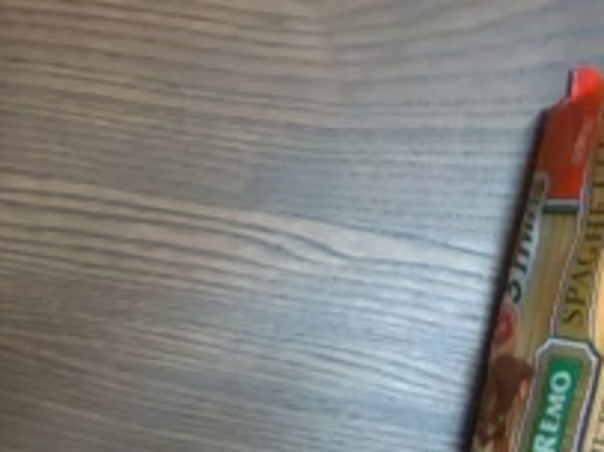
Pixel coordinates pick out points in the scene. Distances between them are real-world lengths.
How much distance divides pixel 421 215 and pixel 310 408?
9.4cm

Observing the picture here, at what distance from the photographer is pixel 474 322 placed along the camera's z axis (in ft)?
1.366

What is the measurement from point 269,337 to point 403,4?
0.156m

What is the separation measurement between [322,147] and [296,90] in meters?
0.027

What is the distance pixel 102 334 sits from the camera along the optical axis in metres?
0.405

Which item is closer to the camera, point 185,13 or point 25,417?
point 25,417

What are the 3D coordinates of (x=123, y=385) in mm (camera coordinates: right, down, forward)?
(-76, 67, 403)

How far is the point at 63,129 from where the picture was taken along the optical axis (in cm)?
41.5

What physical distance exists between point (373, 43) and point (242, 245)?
0.344 feet

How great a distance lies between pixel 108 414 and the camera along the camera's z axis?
0.401 metres

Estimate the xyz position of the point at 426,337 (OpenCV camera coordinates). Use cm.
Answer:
(5.0, 4.6, 41.4)

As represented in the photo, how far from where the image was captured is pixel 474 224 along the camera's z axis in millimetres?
422

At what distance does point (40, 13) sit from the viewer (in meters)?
0.421

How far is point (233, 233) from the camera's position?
1.359 feet

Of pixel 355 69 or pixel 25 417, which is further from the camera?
pixel 355 69

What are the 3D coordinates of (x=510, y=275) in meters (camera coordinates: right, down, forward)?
(0.083, 0.020, 0.417)

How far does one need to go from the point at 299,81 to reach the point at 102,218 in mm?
104

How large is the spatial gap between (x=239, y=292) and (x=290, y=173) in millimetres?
55

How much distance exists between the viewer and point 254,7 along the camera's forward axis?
428mm

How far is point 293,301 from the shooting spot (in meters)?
0.412
